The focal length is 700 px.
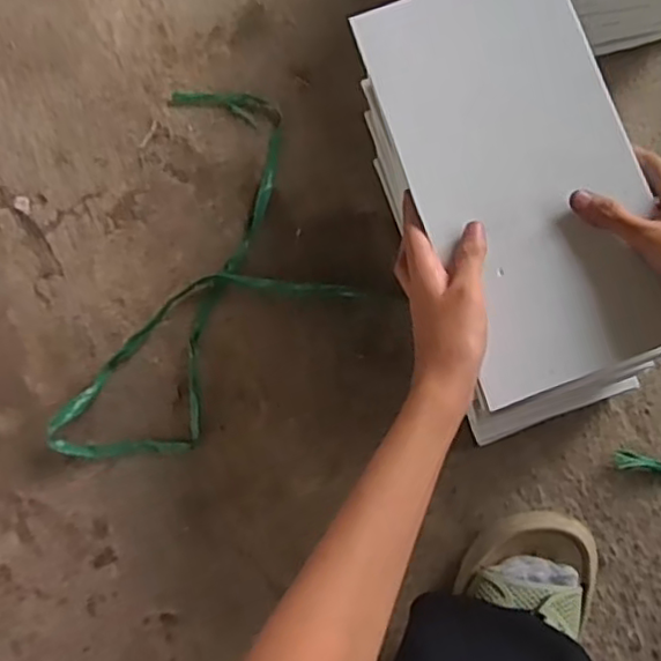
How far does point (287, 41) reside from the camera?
696 mm

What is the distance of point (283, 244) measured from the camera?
0.658 meters

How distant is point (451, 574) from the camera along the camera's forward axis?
0.584m

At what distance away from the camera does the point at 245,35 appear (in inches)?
27.62

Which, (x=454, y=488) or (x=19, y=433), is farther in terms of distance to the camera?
(x=19, y=433)

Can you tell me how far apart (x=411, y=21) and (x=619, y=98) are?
0.286 metres

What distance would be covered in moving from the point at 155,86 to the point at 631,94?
45.6 centimetres

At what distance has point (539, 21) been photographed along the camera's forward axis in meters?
0.432

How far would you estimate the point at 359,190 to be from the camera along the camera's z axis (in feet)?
2.157

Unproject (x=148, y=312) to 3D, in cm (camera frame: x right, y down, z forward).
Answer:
(-16.0, -1.7, 66.7)

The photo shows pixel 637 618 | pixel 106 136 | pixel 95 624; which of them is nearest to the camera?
pixel 637 618

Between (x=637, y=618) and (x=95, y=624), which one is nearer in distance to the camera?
(x=637, y=618)

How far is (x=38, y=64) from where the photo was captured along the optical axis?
723mm

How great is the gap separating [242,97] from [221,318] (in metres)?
0.213

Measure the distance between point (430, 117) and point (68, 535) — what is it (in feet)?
1.511

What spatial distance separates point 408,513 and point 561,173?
0.223 metres

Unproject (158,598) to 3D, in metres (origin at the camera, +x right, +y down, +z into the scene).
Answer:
(-0.139, 0.223, 0.624)

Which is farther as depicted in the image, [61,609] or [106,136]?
[106,136]

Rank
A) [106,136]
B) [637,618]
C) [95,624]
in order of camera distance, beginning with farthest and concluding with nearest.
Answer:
[106,136] → [95,624] → [637,618]

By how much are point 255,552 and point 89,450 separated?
16.8cm

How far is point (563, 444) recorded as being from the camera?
1.943 ft

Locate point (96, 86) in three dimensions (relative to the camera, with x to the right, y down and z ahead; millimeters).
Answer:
(-219, -235, 708)

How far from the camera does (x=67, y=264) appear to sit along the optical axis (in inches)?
26.97
